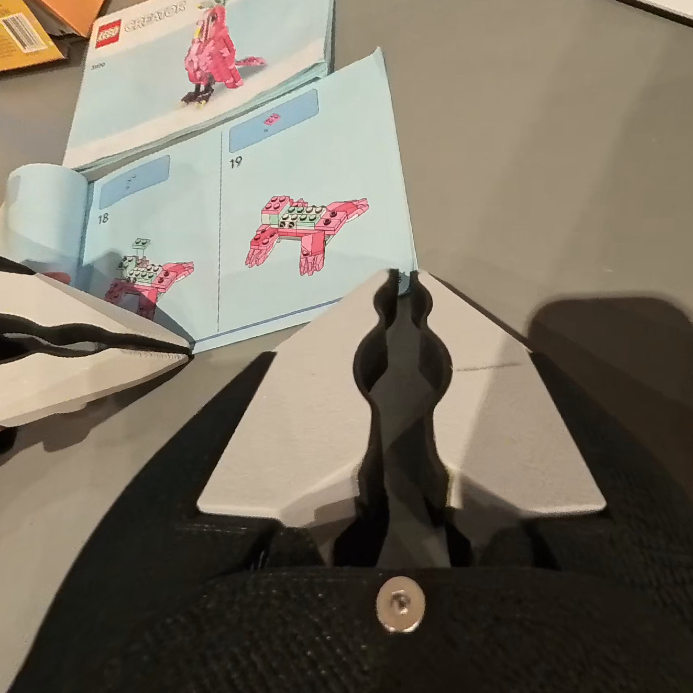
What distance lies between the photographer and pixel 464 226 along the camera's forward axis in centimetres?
15.0

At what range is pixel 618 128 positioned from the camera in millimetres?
128

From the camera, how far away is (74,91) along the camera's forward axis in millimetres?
322

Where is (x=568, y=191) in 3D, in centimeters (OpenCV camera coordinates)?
(7.8, -5.4, 13.3)

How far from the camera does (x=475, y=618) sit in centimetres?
5.0

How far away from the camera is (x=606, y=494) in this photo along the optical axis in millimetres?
63

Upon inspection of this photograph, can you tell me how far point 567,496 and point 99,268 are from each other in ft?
0.85

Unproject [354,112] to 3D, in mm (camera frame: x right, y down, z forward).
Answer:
(5, -109, 188)

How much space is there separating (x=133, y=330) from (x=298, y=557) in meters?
0.15

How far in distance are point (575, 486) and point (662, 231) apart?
99mm

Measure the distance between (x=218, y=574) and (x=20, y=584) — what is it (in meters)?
0.21

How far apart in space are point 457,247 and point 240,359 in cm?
10.2

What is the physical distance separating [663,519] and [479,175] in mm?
130

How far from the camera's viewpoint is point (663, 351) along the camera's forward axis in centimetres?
11.1

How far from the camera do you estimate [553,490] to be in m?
0.07

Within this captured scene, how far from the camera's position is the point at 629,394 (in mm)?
113

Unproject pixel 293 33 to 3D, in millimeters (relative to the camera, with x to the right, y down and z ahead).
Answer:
(-27, -170, 220)

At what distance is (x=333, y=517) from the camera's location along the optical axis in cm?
7.3
